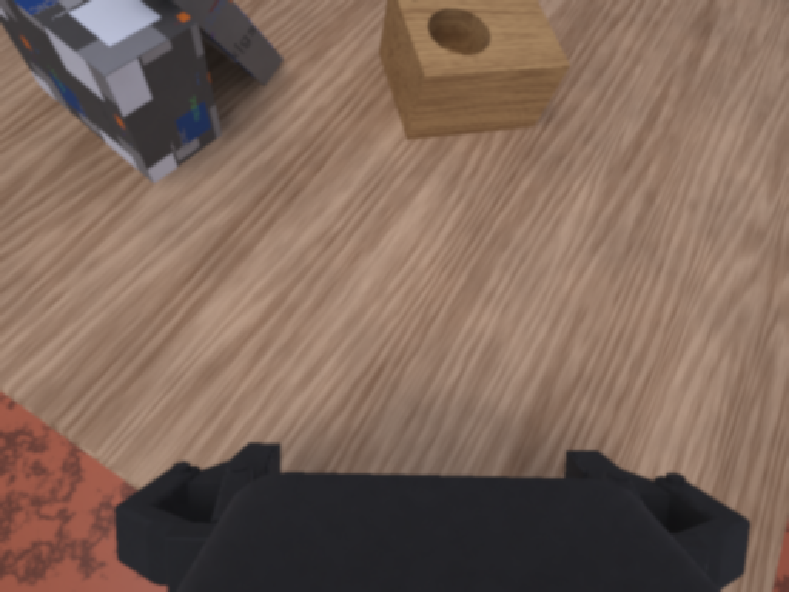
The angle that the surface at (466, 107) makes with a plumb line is 0°.
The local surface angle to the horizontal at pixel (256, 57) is 90°.
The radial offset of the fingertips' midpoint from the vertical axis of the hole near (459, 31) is 22 centimetres.
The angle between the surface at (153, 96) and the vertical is 0°.
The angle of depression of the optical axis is 65°.
